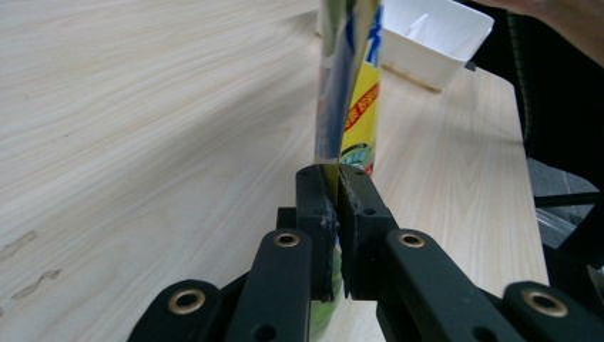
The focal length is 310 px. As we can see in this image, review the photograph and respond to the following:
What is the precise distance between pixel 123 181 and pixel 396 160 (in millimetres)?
226

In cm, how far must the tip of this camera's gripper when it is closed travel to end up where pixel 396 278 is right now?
5.2

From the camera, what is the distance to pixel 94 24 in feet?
1.055

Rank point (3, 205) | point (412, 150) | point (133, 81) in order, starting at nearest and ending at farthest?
point (3, 205), point (133, 81), point (412, 150)

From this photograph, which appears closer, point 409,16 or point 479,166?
point 479,166

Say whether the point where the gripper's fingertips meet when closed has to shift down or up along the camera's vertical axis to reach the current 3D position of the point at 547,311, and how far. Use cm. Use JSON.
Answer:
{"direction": "down", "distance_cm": 1.7}

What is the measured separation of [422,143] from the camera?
12.83 inches

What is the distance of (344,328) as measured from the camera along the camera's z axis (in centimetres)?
16.8

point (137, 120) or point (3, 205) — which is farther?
point (137, 120)

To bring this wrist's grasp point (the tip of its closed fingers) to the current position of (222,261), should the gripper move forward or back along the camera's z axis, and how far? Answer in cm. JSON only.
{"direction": "forward", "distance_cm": 6.3}

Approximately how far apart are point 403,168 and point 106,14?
362 millimetres

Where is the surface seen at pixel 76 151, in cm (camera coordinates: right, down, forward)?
(-15.0, -1.3, 20.3)

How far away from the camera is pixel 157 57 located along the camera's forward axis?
0.308m

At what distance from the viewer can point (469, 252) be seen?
23.2 centimetres

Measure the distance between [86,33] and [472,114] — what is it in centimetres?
46.0

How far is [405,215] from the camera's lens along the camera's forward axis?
9.51 inches

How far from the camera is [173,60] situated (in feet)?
1.023

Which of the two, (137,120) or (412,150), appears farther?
(412,150)

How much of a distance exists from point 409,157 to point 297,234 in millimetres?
251

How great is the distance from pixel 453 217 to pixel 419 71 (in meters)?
0.246

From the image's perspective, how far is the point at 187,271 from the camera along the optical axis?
6.60 inches

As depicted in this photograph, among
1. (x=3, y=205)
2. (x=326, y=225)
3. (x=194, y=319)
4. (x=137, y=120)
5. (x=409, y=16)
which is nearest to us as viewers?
(x=194, y=319)

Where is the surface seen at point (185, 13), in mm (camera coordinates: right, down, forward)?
(-152, -206, 402)

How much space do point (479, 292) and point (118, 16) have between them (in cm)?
42.9

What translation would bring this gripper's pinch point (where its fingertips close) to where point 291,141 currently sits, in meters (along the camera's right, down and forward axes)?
(-0.019, -0.033, 0.156)

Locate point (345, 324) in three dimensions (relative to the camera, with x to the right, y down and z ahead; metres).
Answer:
(0.024, 0.084, 0.170)

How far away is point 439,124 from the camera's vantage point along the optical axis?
0.368 m
